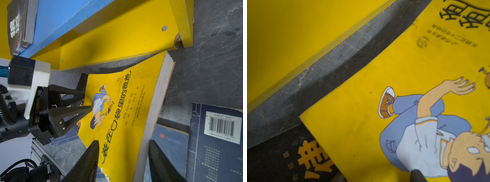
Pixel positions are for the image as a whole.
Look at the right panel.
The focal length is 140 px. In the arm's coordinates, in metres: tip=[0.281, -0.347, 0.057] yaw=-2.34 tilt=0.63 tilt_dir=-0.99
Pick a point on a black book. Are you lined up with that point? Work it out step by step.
Black book: at (276, 171)
Spot straight below the gripper: (374, 181)
Error right in the image ≈ -0.063 m
Error up in the image ≈ 0.007 m
Image right, in the arm's axes = (cos(yaw), sin(yaw)) = (cos(-2.34), sin(-2.34)) = (-0.696, -0.718)
Image up, in the arm's axes = (-sin(yaw), cos(yaw)) = (0.718, -0.696)
Move = error right × image right + error up × image up = -0.063 × (-0.696, -0.718) + 0.007 × (0.718, -0.696) = (0.049, 0.040) m
Target = tip + move = (0.281, -0.347) + (0.049, 0.040) = (0.330, -0.307) m
Length of the move = √(0.049² + 0.040²) = 0.063 m
Lined up (within 0.02 m)? 0.063 ≥ 0.02, so no
